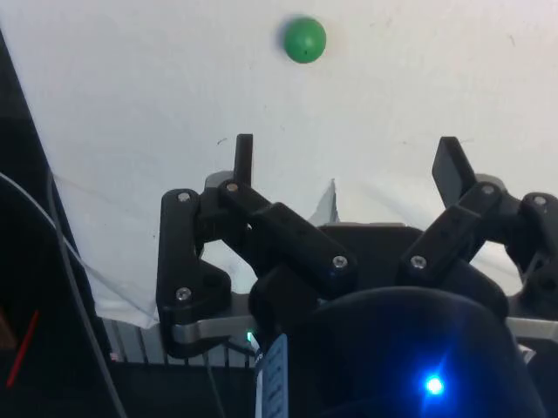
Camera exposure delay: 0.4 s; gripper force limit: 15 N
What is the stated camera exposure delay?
0.4 s

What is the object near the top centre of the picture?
It is a small, round green object resembling a ball.

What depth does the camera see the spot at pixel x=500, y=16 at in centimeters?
53.2 centimeters

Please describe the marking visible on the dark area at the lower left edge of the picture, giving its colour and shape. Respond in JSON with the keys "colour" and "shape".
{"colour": "red", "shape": "thin diagonal line"}

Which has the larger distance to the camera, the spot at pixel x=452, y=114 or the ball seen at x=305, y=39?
the spot at pixel x=452, y=114

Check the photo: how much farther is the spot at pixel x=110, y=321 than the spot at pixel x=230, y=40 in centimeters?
41.1 centimeters

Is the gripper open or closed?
The gripper is open.

